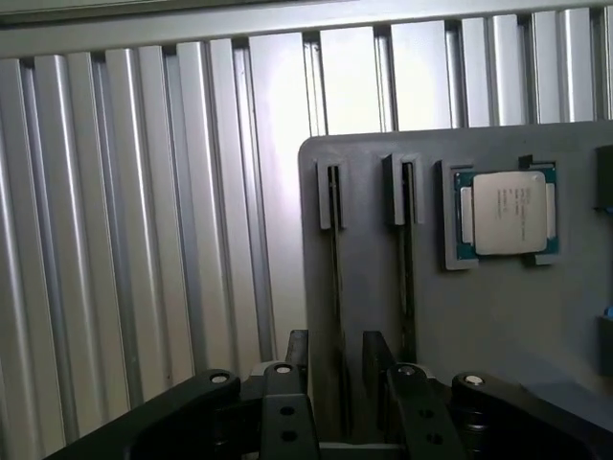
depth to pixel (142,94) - 21.2 centimeters
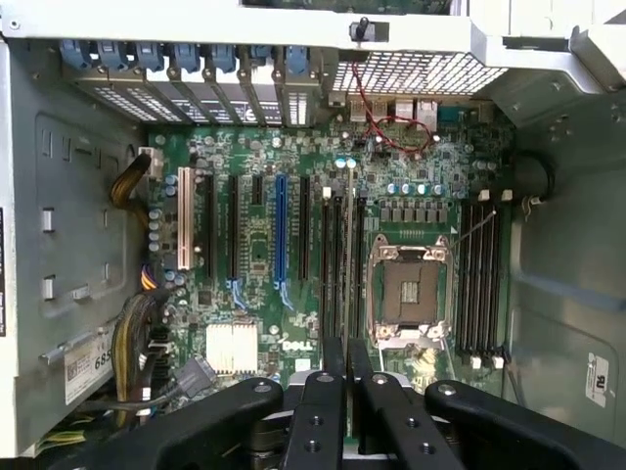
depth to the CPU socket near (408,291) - 34.8 centimeters
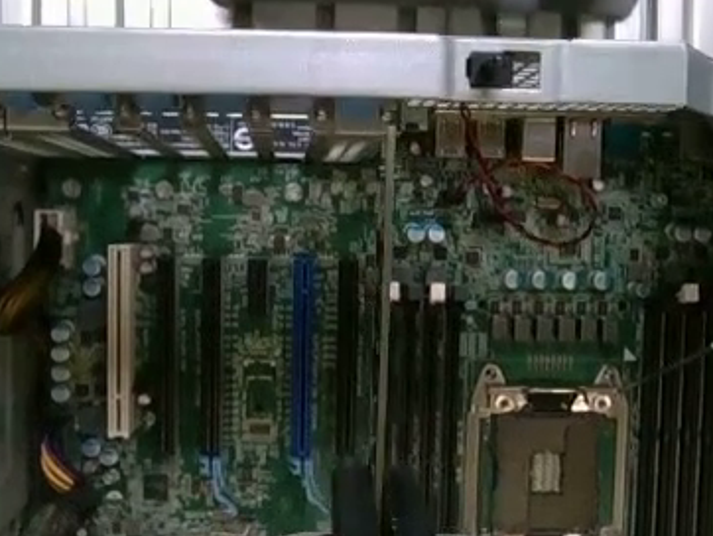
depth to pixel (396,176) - 35.7 centimeters
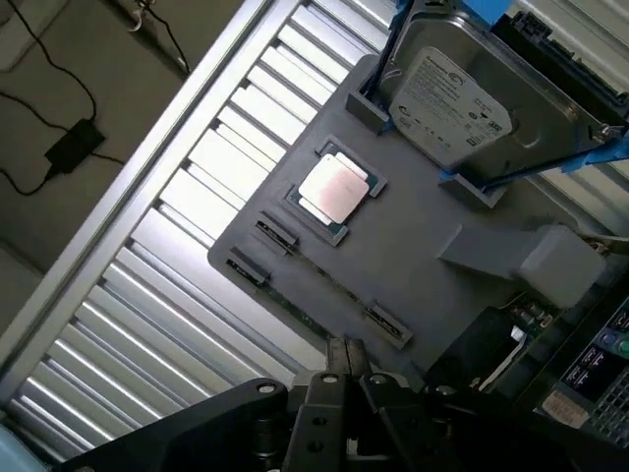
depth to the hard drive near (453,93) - 19.8 centimeters
